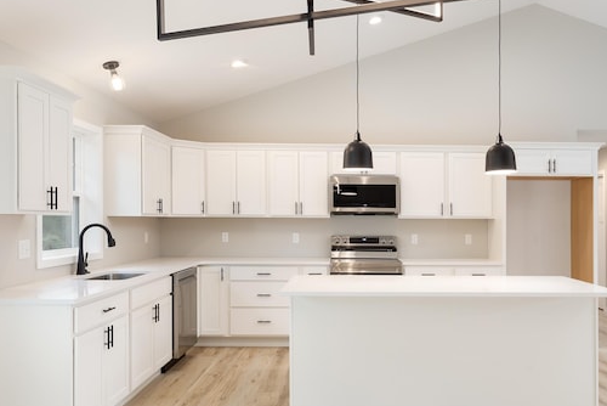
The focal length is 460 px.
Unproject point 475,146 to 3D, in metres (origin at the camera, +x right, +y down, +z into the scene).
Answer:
(1.87, -0.61, 4.97)

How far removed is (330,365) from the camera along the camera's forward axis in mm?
3116

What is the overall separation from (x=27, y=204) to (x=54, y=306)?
611 millimetres

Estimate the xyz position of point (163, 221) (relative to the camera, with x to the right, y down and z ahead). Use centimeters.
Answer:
(-168, 23, 547)

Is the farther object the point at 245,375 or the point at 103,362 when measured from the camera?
the point at 245,375

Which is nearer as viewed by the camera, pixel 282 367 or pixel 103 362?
pixel 103 362

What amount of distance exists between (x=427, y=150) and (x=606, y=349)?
274 centimetres

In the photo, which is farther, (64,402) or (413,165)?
(413,165)

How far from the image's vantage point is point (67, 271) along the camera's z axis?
3578 millimetres

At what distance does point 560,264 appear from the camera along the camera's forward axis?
5.62 metres

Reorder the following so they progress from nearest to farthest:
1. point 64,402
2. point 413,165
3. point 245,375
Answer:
1. point 64,402
2. point 245,375
3. point 413,165

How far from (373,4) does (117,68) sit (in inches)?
112

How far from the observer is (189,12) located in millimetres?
3354

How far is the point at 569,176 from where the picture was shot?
4886 millimetres

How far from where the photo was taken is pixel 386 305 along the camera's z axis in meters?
3.12

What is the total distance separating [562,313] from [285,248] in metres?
3.07

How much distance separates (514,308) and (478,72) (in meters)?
3.31

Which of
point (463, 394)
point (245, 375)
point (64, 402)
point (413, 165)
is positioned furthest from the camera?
point (413, 165)

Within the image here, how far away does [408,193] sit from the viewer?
4996 mm

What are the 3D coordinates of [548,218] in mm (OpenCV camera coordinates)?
(3026, 190, 5617)

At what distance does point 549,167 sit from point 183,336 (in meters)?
4.10

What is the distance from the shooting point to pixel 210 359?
445 cm

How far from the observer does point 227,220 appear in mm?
5441
